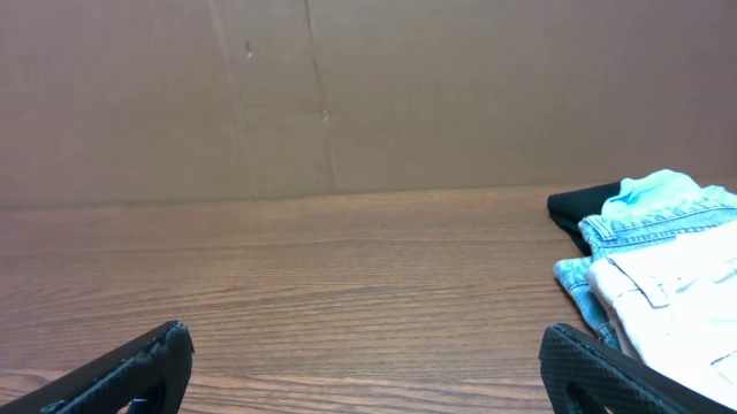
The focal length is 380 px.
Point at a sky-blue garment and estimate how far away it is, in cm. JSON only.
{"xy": [666, 185], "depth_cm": 43.6}
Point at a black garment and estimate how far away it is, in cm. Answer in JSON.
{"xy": [574, 205], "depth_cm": 46.3}
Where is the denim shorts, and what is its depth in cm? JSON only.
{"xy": [646, 228], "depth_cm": 36.4}
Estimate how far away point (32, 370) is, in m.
0.35
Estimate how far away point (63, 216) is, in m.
0.69
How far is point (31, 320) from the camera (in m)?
0.42
